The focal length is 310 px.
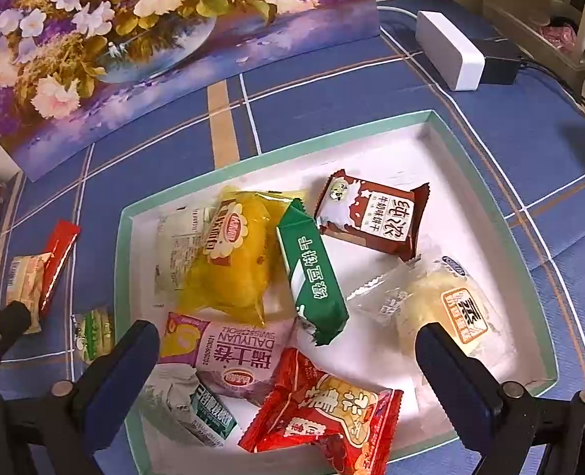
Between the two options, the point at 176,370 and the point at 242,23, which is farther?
the point at 242,23

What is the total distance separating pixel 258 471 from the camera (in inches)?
6.45

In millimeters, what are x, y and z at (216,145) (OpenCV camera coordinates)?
(-78, -94, 301)

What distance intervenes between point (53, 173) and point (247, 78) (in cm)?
33.9

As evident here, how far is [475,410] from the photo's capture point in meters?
0.062

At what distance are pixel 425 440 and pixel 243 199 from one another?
0.668 ft

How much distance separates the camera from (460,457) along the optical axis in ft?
0.474

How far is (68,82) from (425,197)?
43.5 cm

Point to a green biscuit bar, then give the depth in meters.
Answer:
[312, 275], 0.176 meters

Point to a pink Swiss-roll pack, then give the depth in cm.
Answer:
(229, 356), 17.2 cm

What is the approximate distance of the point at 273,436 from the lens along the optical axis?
12.8cm

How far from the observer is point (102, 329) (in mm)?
218

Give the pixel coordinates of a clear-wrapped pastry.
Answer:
(441, 306)

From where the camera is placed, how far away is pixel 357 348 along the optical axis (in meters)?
0.194

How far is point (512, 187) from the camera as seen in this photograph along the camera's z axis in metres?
0.215

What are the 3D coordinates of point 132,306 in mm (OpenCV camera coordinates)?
(-135, 59, 232)

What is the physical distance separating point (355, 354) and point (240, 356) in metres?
0.075

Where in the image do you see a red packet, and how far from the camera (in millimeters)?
(325, 421), 127 millimeters

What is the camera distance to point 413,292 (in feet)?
0.516

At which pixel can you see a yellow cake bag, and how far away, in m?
[237,260], 0.186 m

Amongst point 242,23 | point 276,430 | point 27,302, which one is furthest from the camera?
point 242,23

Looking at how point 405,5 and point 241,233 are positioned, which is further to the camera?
point 405,5

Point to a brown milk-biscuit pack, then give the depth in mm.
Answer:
(373,218), 202 mm
